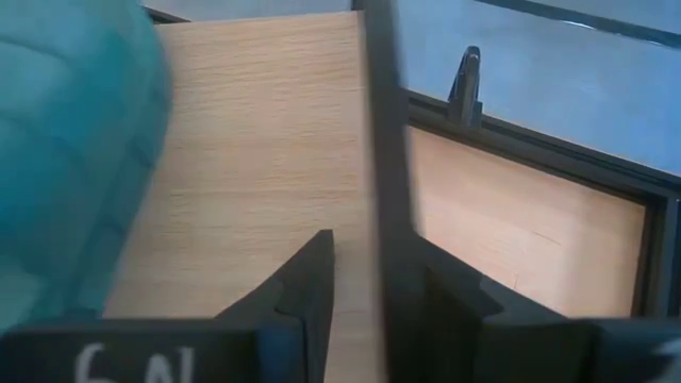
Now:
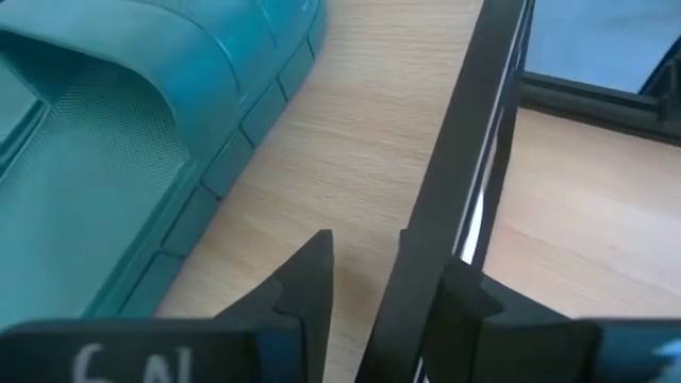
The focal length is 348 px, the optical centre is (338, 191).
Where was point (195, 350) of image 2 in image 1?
on the gripper
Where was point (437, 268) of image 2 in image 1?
on the gripper
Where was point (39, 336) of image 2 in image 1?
on the gripper
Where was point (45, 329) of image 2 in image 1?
on the gripper
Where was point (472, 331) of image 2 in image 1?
on the gripper
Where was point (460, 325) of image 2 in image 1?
on the gripper
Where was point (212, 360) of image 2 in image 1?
on the gripper
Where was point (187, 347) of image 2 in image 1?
on the gripper
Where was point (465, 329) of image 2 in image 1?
on the gripper
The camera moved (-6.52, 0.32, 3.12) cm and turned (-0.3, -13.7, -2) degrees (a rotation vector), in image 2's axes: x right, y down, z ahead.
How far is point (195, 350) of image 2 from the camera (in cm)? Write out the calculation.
In image 1: it moves with the camera, so can't triangulate
Depth by eye ≈ 3.6 cm
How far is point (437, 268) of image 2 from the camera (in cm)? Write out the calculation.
In image 1: it moves with the camera, so can't triangulate
Depth by eye ≈ 7.8 cm
